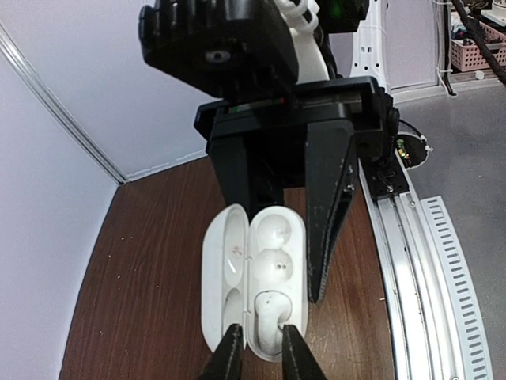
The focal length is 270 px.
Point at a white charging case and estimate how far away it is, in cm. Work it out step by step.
Location: (248, 260)
Endpoints: (201, 282), (306, 283)
Apparent span = sqrt((306 - 201)^2 + (283 - 282)^2) = 105 px
True span: about 4.1 cm
Distance from the camera = focal length * true span / apparent span = 270 * 4.1 / 105 = 10.5 cm
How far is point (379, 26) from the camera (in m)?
0.31
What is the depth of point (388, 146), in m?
0.41
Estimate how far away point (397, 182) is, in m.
0.41
